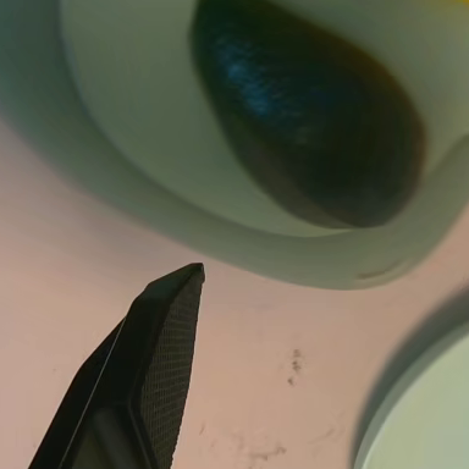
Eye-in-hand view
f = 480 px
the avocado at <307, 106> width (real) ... 6.6 cm.
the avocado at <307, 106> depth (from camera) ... 18.2 cm.
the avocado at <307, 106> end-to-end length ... 11.6 cm.
